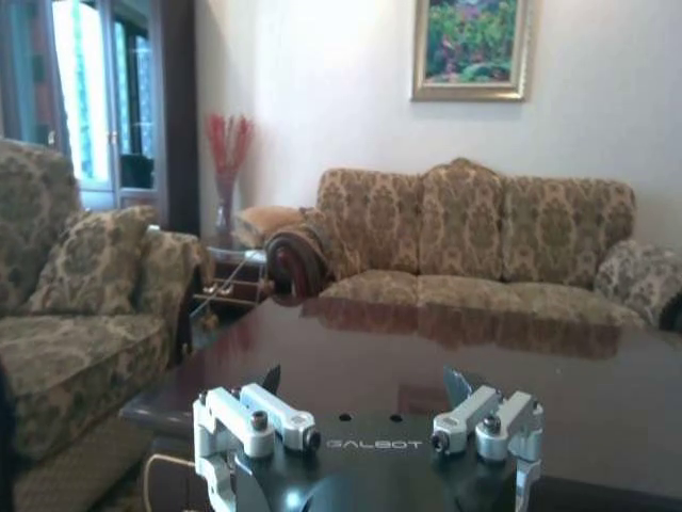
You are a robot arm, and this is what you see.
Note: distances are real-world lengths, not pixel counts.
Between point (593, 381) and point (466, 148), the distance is 1.9 m.
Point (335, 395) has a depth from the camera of 0.8 m.
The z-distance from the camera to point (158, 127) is 2.6 m.
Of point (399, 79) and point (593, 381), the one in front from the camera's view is point (593, 381).
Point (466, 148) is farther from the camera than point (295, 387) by 1.8 m.
